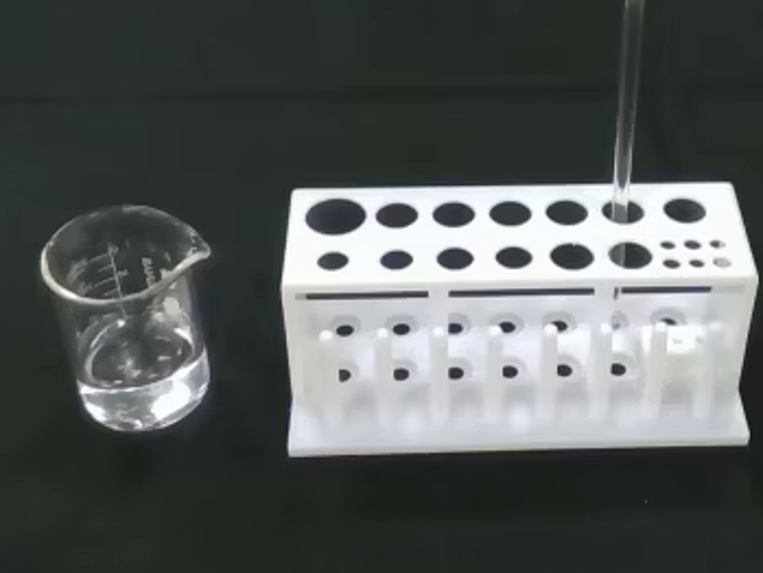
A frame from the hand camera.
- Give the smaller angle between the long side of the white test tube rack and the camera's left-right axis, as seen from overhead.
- 1°
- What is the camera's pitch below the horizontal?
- 44°
